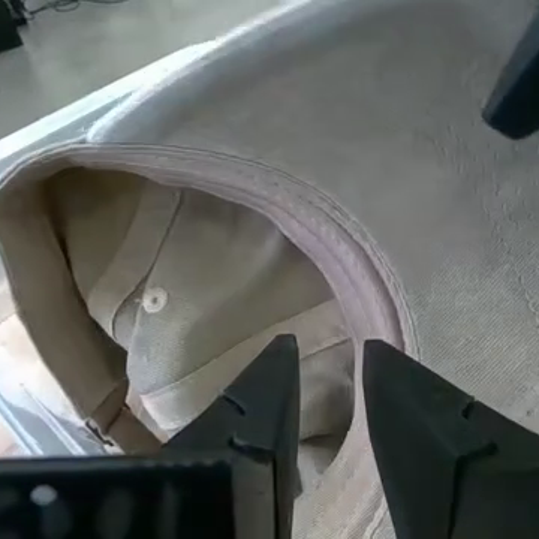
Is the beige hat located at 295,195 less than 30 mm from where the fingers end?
No
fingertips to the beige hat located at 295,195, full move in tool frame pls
Left: 9 mm, up: 27 mm and forward: 54 mm
